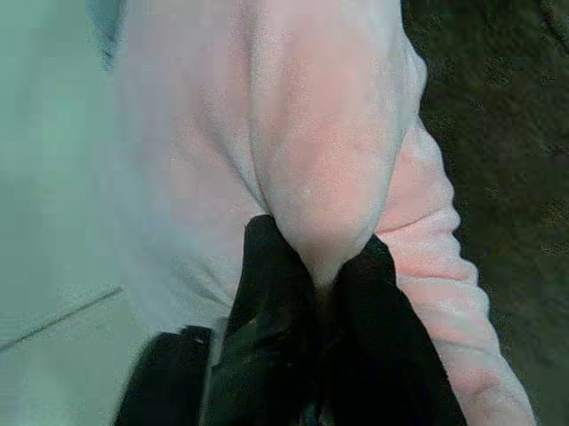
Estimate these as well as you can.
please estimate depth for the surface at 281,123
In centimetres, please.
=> Approximately 7.0 cm
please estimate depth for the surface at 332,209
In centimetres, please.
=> Approximately 6.5 cm
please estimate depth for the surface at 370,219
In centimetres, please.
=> Approximately 6.7 cm
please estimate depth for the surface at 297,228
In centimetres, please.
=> Approximately 6.8 cm
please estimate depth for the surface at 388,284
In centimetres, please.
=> Approximately 6.4 cm
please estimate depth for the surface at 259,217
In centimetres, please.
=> Approximately 7.7 cm
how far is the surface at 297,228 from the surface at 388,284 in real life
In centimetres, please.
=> Approximately 1.9 cm
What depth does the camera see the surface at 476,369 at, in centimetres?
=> Approximately 10.0 cm
